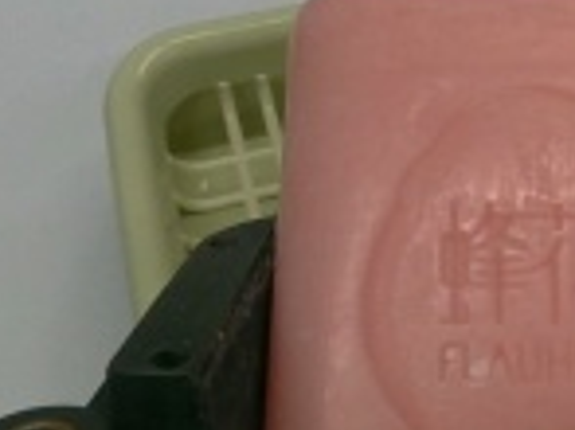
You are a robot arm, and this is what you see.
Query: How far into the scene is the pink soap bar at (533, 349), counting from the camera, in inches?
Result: 2.9
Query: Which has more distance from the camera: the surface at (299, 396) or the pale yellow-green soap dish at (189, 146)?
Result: pale yellow-green soap dish at (189, 146)
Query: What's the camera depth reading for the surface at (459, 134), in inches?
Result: 3.2
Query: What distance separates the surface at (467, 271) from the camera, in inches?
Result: 3.1
